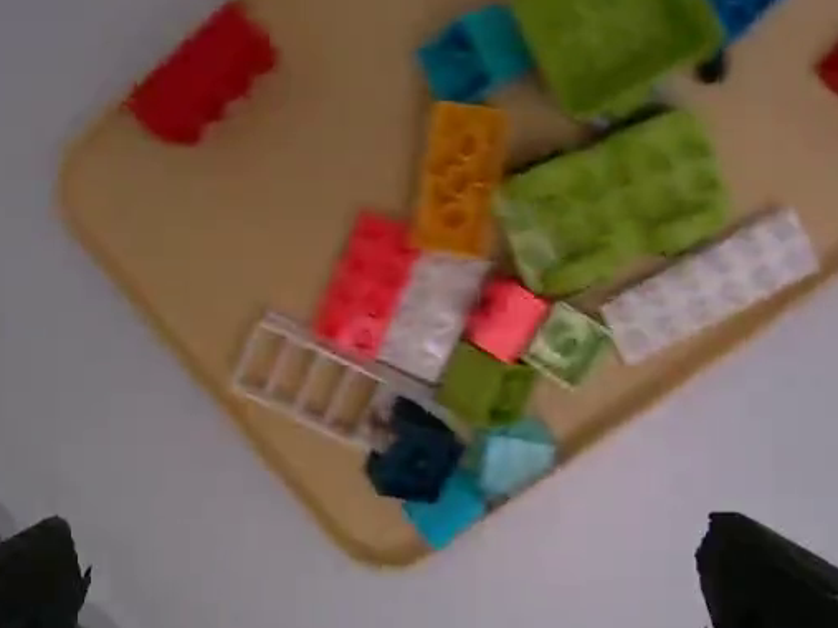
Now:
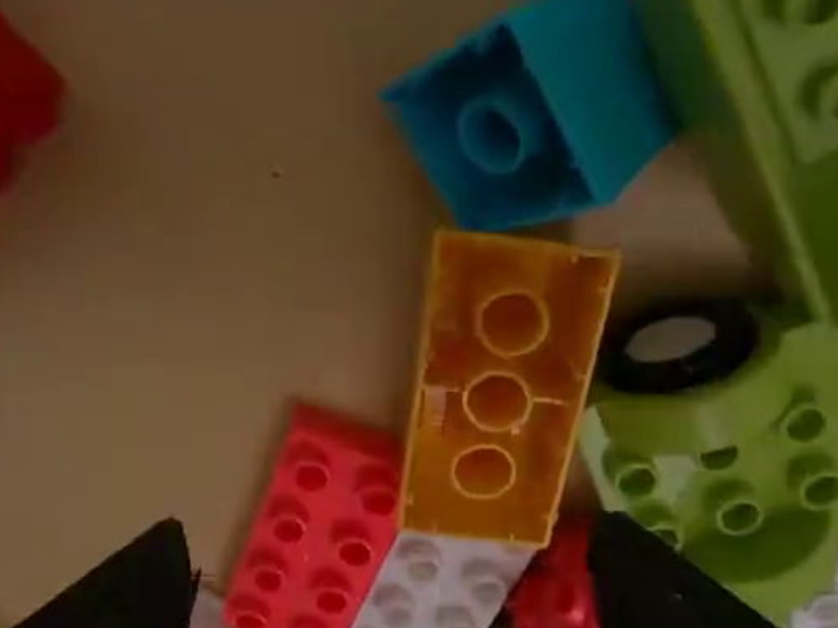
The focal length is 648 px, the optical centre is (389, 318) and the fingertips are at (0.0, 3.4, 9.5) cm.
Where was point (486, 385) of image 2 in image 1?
[457, 175]
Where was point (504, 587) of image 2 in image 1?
[466, 307]
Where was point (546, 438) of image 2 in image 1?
[481, 203]
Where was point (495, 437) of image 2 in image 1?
[460, 201]
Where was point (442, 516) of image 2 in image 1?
[434, 242]
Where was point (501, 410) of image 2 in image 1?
[463, 188]
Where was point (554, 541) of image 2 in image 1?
[489, 278]
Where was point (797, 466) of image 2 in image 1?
[592, 218]
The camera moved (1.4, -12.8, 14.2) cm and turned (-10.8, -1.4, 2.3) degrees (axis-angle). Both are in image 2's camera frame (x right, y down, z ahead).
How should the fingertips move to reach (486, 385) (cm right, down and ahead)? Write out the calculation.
Same point in image 1: (457, 175)
Lens distortion: small
Corrected for the turn = (457, 175) rotated by (10.8, 1.4, -2.3) degrees = (469, 36)
Parallax in y = 36 - 385 = -349 px
Pixels from centre = 36 - 318 = -282 px
Depth = (focal length · move down - pixels from centre · move ahead) / parallax = (648 · (-12.8) - (-282) · 14.2) / (-349) = (-8294.4 - (-4004.4)) / (-349) = -4290 / (-349) = 12.3 cm
Right of the camera = (x - centre x) · depth / focal length = (486 - 389) · 12.3 / 648 = 1.8 cm
Down from the camera = (y - centre y) · depth / focal length = (385 - 318) · 12.3 / 648 = 1.3 cm
Offset = (right, down, depth) - fingertips = (1.8, 1.3, 12.3) - (0.0, 3.4, 9.5) = (1.8, -2.1, 2.8) cm
Between the fingers? no
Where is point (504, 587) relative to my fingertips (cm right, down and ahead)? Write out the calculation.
Same point in image 1: (466, 307)
Lens distortion: small
Corrected for the turn = (466, 307) rotated by (10.8, 1.4, -2.3) degrees = (481, 179)
Parallax in y = 179 - 587 = -408 px
Pixels from centre = 179 - 318 = -139 px
Depth = (focal length · move down - pixels from centre · move ahead) / parallax = (648 · (-12.8) - (-139) · 14.2) / (-408) = (-8294.4 - (-1973.8)) / (-408) = -6320.6 / (-408) = 15.5 cm
Right of the camera = (x - centre x) · depth / focal length = (504 - 389) · 15.5 / 648 = 2.8 cm
Down from the camera = (y - centre y) · depth / focal length = (587 - 318) · 15.5 / 648 = 6.4 cm
Offset = (right, down, depth) - fingertips = (2.8, 6.4, 15.5) - (0.0, 3.4, 9.5) = (2.8, 3.0, 6.0) cm
Between the fingers? no
